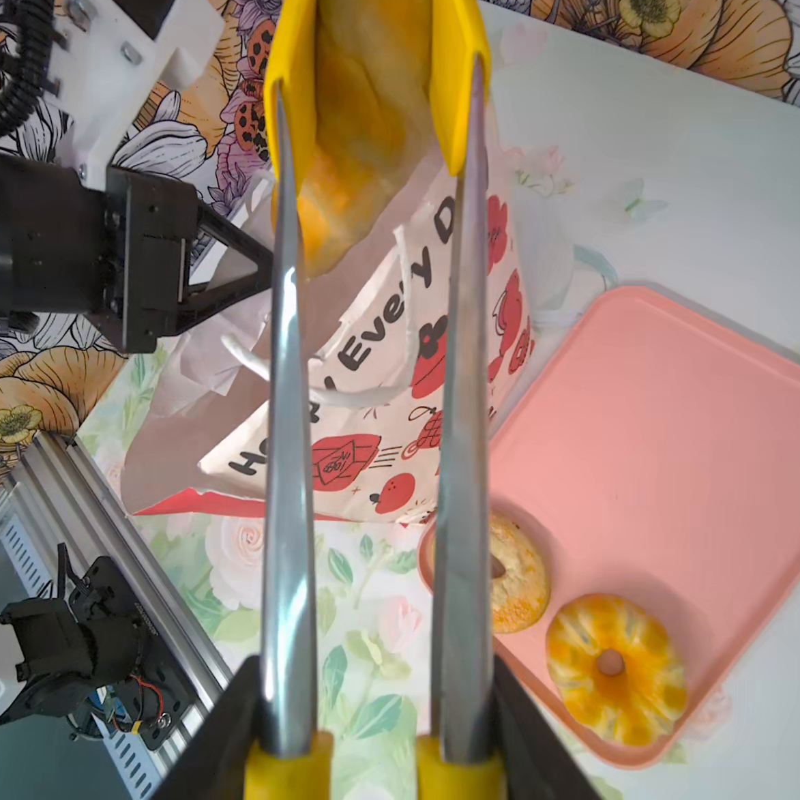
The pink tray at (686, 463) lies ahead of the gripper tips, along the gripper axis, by 0.236m.
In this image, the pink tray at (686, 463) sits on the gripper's right.
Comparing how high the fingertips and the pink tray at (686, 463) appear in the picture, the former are lower.
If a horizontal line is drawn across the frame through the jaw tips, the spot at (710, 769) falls below it.
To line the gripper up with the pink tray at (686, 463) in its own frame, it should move 0.238m right and 0.103m down.
